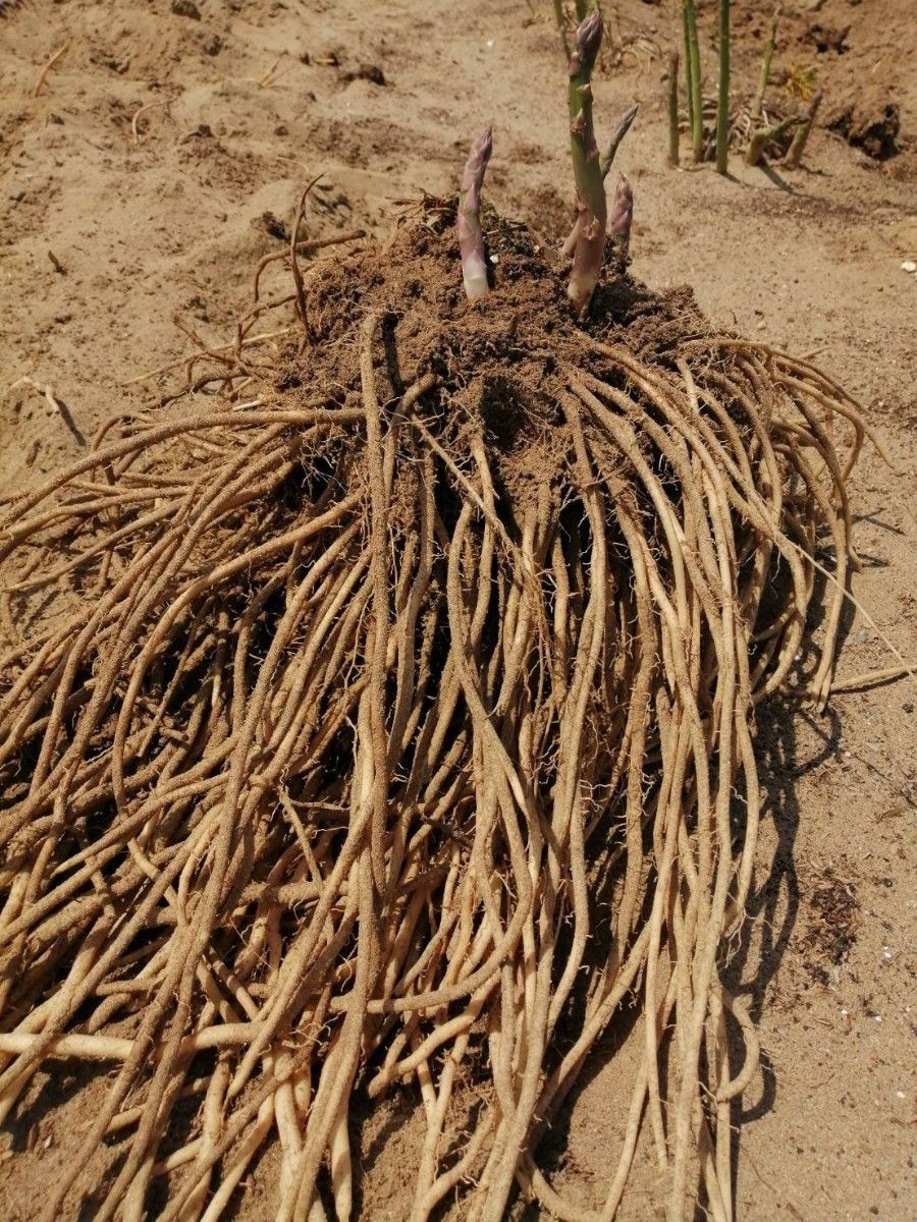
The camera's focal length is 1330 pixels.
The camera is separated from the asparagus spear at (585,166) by 575 millimetres.
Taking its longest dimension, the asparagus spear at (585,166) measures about 126 millimetres.
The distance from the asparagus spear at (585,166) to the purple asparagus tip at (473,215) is 54 millimetres.
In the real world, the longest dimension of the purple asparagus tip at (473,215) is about 77 millimetres.
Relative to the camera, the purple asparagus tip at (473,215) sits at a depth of 595 millimetres.
